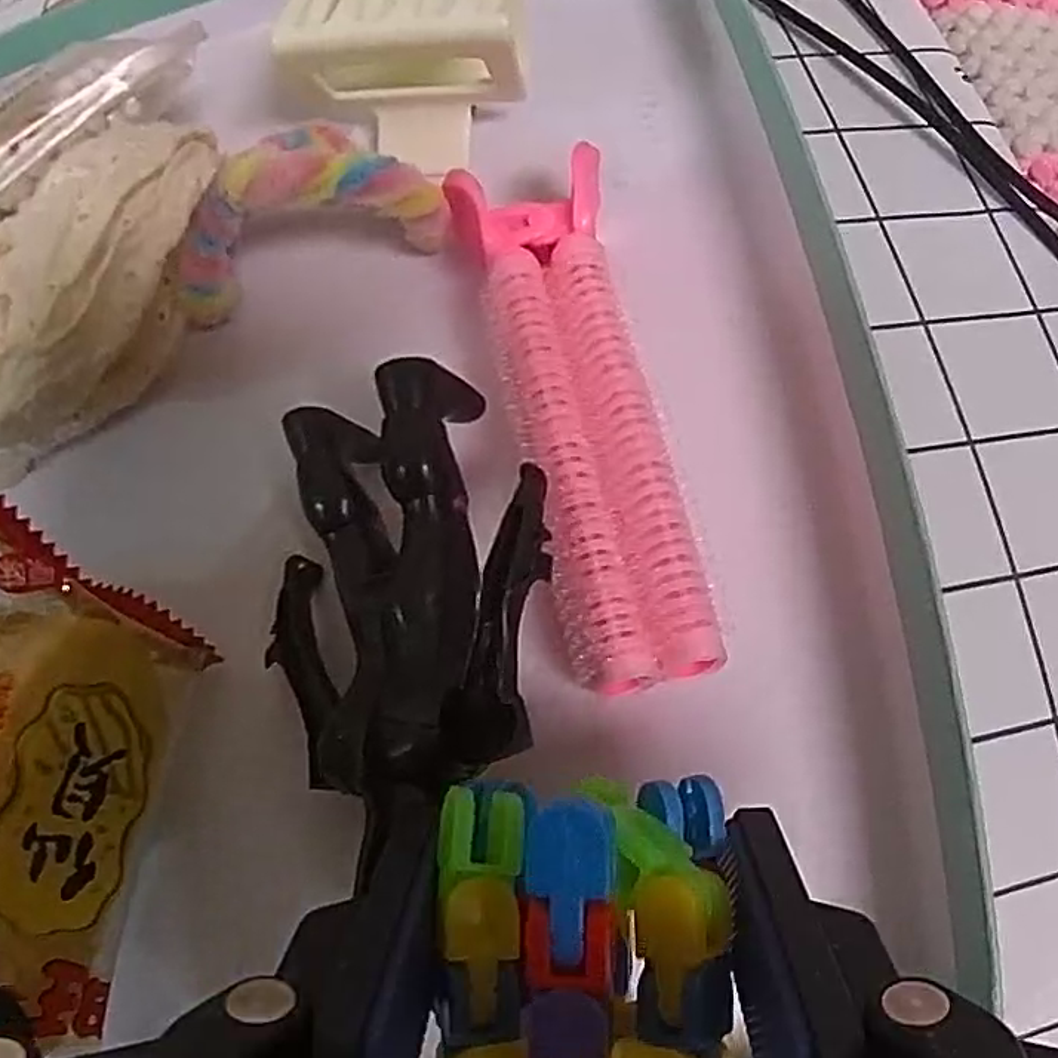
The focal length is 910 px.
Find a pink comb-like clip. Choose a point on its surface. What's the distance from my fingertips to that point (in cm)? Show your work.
Where the fingertips would meet: at (583, 842), depth ≈ 12.9 cm
Pink comb-like clip: at (636, 606), depth ≈ 14.7 cm
Forward = object depth − fingertip depth = 14.7 − 12.9 = 1.8 cm
Right of the fingertips ≈ 0.9 cm
Down from the fingertips ≈ -3.4 cm
Distance = √(forward² + right² + down²) = √(1.8² + 0.9² + (-3.4)²) = 4.0 cm
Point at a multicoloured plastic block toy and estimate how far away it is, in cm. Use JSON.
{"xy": [578, 915], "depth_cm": 9.2}
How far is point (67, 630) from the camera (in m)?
0.13
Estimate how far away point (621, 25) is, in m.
0.21
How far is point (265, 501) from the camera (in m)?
0.18
